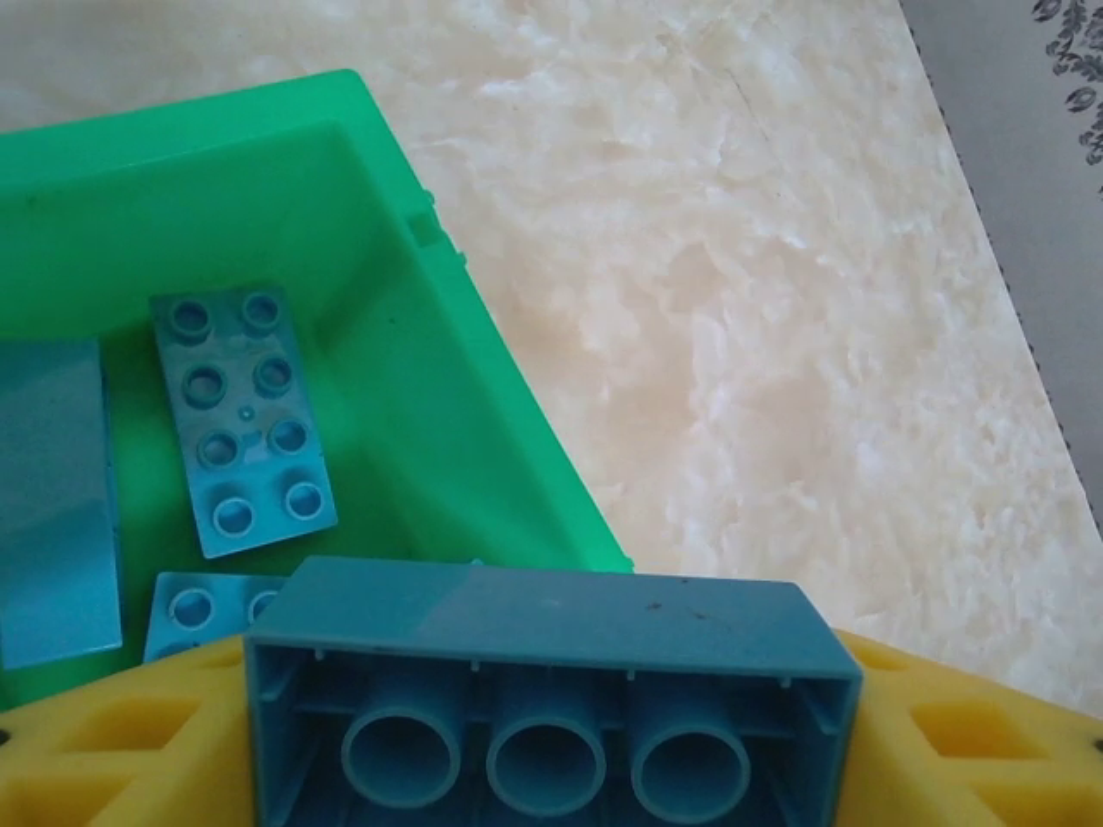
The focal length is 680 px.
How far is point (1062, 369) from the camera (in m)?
0.42
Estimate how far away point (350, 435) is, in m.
0.19
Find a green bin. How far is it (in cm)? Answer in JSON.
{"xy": [466, 397], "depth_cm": 14.1}
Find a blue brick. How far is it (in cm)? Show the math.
Location: (552, 645)
Edges: (249, 692), (859, 692)
Size in pixels = 859 - 249 = 610 px
Real size ≈ 6.2 cm
Distance from the camera = focal length · real size / size in pixels = 680 · 6.2 / 610 = 6.9 cm
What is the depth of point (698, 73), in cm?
30.6
